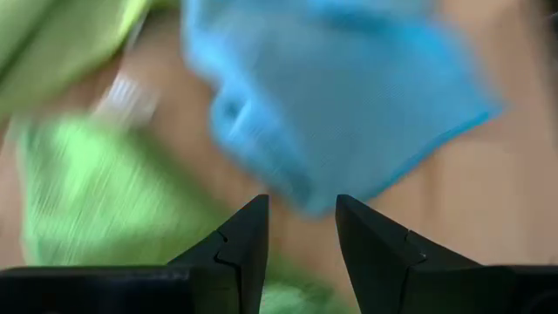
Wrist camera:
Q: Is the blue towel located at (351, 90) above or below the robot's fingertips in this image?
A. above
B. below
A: A.
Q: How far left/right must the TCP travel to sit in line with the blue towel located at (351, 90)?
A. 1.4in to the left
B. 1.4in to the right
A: B.
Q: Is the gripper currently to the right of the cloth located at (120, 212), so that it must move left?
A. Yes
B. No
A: A.
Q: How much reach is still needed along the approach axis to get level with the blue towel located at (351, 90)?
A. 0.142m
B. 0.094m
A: B.
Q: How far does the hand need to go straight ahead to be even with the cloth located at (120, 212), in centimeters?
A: 2.4cm
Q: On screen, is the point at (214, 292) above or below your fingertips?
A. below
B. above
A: A.
